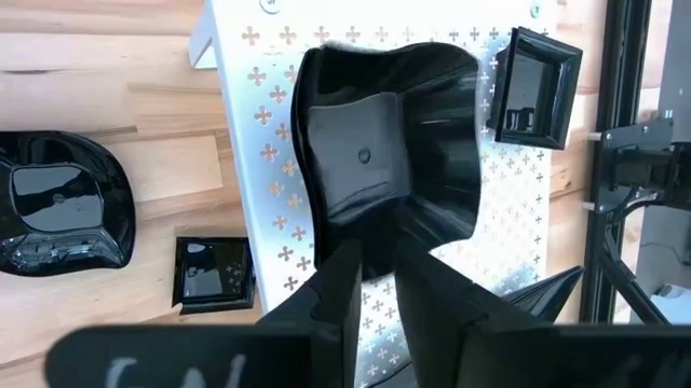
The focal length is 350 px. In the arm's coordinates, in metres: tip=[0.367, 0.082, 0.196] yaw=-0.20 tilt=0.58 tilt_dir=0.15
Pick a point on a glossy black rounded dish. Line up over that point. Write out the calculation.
Glossy black rounded dish: pixel (68, 224)
Spot straight below the gripper: (296, 218)
Offset right in the image ≈ -0.107 m
Offset up in the image ≈ -0.017 m
Image right, in the arm's axes = (cos(yaw), sin(yaw)) = (cos(-0.20), sin(-0.20)) = (0.980, -0.199)
Image up, in the arm's axes = (-sin(yaw), cos(yaw)) = (0.199, 0.980)
Move = offset right × image right + offset up × image up = -0.107 × (0.980, -0.199) + (-0.017) × (0.199, 0.980) = (-0.108, 0.005) m
Target = tip + move = (0.367, 0.082) + (-0.108, 0.005) = (0.259, 0.087) m
Distance to move = √((-0.108)² + 0.005²) = 0.108 m
Lined up already (within 0.02 m)? 0.108 ≥ 0.02, so no
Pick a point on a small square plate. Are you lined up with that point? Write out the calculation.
Small square plate: pixel (214, 278)
Spot straight below the gripper: (296, 218)
Offset right in the image ≈ -0.019 m
Offset up in the image ≈ -0.070 m
Image right, in the arm's axes = (cos(yaw), sin(yaw)) = (cos(-0.20), sin(-0.20)) = (0.980, -0.199)
Image up, in the arm's axes = (-sin(yaw), cos(yaw)) = (0.199, 0.980)
Move = offset right × image right + offset up × image up = -0.019 × (0.980, -0.199) + (-0.070) × (0.199, 0.980) = (-0.033, -0.065) m
Target = tip + move = (0.367, 0.082) + (-0.033, -0.065) = (0.334, 0.017) m
Distance to move = √((-0.033)² + (-0.065)²) = 0.073 m
Lined up (within 0.02 m)? 0.073 ≥ 0.02, so no
